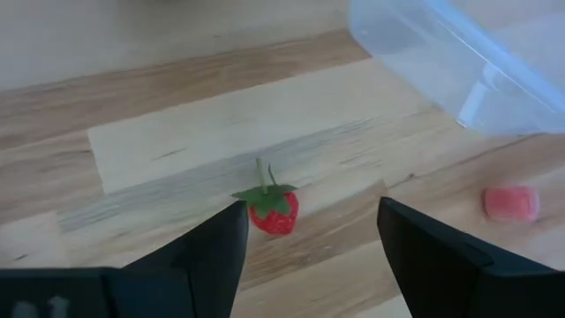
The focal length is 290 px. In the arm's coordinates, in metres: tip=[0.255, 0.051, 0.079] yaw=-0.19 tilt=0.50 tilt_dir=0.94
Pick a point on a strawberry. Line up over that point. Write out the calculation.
Strawberry: pixel (271, 200)
Going straight down, the gripper lands at: (275, 203)
Gap right in the image: about -0.001 m
Gap up in the image: about 0.002 m
Image right, in the arm's axes = (cos(yaw), sin(yaw)) = (cos(-0.19), sin(-0.19)) = (0.982, -0.189)
Image up, in the arm's axes = (-sin(yaw), cos(yaw)) = (0.189, 0.982)
Move = gap right * image right + gap up * image up = -0.001 * (0.982, -0.189) + 0.002 * (0.189, 0.982) = (-0.001, 0.002) m
Target = tip + move = (0.255, 0.051) + (-0.001, 0.002) = (0.254, 0.053) m
Distance to move = sqrt((-0.001)^2 + 0.002^2) = 0.002 m
Lined up to begin with (within 0.02 m)? 0.002 < 0.02, so yes
